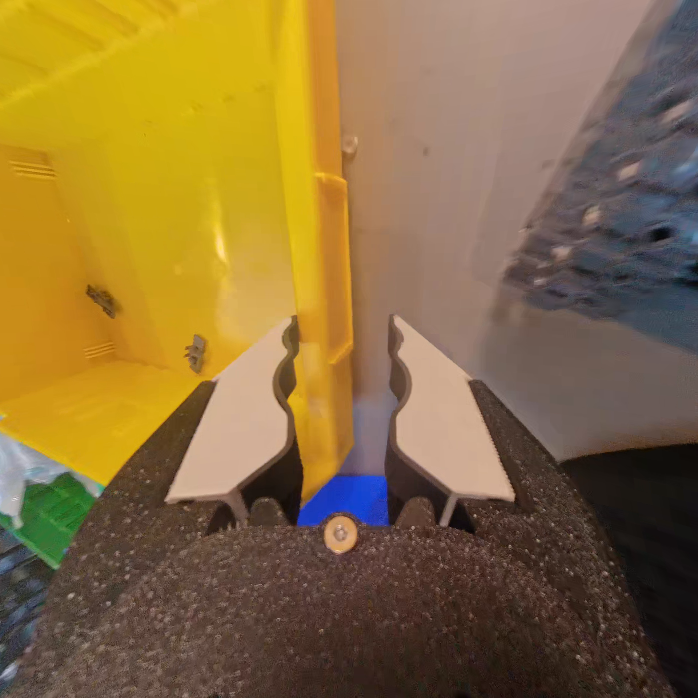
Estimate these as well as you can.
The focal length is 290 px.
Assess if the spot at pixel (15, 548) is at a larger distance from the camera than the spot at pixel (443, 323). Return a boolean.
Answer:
True
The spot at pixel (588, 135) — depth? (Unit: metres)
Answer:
About 0.112 meters.
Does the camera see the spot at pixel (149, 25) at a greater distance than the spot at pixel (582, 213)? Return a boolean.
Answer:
True
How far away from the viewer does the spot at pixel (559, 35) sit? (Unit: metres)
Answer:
About 0.107 meters.
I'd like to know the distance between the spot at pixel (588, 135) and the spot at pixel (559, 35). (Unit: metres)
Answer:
About 0.036 meters.
